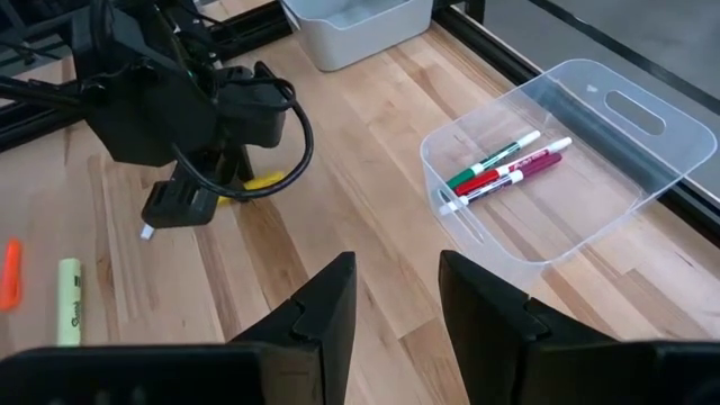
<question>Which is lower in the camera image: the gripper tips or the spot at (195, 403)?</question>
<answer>the spot at (195, 403)</answer>
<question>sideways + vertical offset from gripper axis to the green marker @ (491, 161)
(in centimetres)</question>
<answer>right: 11.3 cm, down: 3.5 cm</answer>
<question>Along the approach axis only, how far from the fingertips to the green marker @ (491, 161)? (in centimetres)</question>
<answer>26.5 cm</answer>
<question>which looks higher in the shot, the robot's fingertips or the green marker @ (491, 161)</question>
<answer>the green marker @ (491, 161)</answer>
